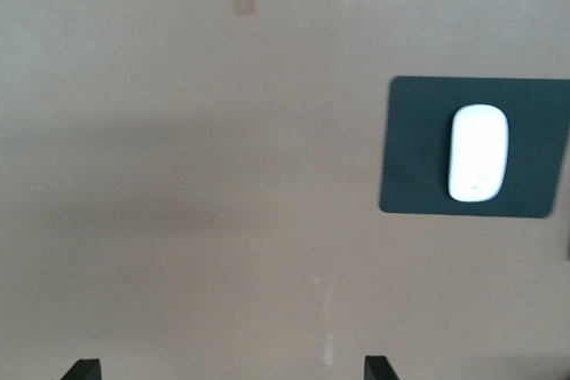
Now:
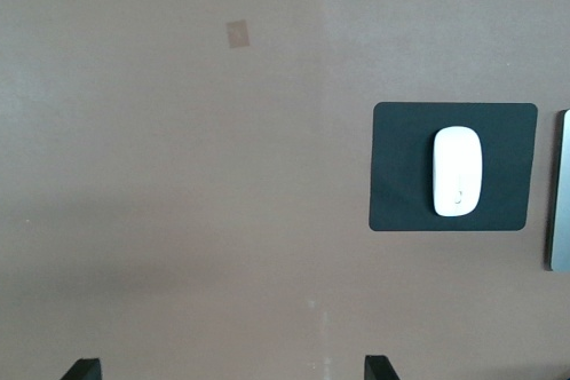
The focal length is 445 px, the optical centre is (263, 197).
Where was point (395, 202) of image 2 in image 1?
[408, 183]
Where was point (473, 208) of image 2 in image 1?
[493, 194]
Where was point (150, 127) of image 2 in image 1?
[153, 99]
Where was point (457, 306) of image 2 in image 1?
[468, 292]
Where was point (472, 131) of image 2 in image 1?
[498, 110]
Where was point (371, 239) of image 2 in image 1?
[381, 220]
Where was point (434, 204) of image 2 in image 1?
[449, 188]
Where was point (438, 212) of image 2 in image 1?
[454, 196]
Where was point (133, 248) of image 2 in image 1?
[139, 219]
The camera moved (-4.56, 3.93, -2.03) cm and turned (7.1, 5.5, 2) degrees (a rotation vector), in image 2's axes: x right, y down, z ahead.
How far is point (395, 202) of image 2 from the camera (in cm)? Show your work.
Same point in image 1: (408, 183)
Lens distortion: small
Corrected for the turn = (408, 183) rotated by (-7.1, -5.5, -2) degrees = (363, 234)
Shift in x = 363 - 395 = -32 px
Pixels from centre = 363 - 263 = 100 px
Depth = (focal length × move right - pixels from centre × move ahead) / shift = (445 × (-4.56) - 100 × (-2.03)) / (-32) = (-2029.2 - (-203)) / (-32) = -1826.2 / (-32) = 57.1 cm
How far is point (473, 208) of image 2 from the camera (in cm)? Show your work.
Same point in image 1: (493, 194)
Lens distortion: small
Corrected for the turn = (493, 194) rotated by (-7.1, -5.5, -2) degrees = (443, 241)
Shift in y = 241 - 208 = 33 px
Pixels from centre = 241 - 197 = 44 px
Depth = (focal length × move down - pixels from centre × move ahead) / shift = (445 × 3.93 - 44 × (-2.03)) / 33 = (1748.85 - (-89.32)) / 33 = 1838.17 / 33 = 55.7 cm
